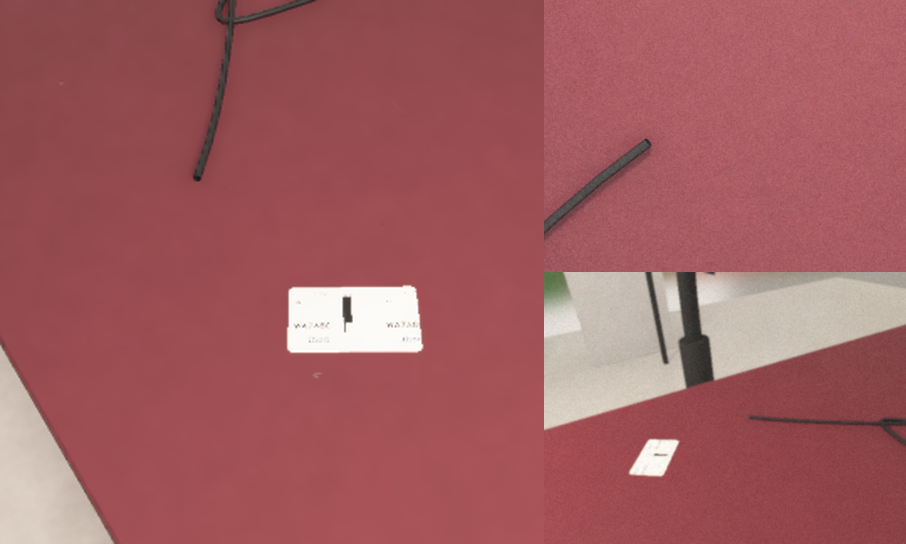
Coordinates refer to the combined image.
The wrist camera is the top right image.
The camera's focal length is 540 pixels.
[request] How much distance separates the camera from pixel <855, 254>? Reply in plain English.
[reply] The range from the camera to pixel <855, 254> is 35.8 cm.
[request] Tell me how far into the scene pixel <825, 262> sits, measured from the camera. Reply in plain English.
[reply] The camera sees pixel <825, 262> at a depth of 36.2 cm.
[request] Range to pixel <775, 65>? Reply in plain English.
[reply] The distance between the lens and pixel <775, 65> is 34.2 cm.
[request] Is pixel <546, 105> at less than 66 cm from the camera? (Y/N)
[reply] Y
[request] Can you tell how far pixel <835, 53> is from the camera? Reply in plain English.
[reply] From the lens, pixel <835, 53> is about 33.5 cm away.
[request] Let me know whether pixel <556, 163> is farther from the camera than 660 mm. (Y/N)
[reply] N
